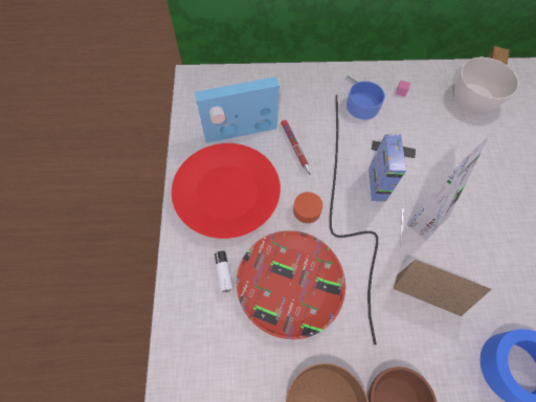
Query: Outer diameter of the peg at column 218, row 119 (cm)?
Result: 2.7
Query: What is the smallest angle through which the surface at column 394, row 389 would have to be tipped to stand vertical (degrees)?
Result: 90
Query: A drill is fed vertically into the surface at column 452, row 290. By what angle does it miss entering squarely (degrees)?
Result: 73
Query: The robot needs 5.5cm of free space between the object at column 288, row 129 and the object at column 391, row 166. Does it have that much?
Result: yes
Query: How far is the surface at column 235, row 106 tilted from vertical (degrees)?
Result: 0
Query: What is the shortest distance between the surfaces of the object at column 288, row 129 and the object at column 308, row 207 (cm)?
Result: 4.8
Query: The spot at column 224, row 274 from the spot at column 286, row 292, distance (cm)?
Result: 11.2
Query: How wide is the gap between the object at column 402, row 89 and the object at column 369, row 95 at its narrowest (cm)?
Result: 5.0
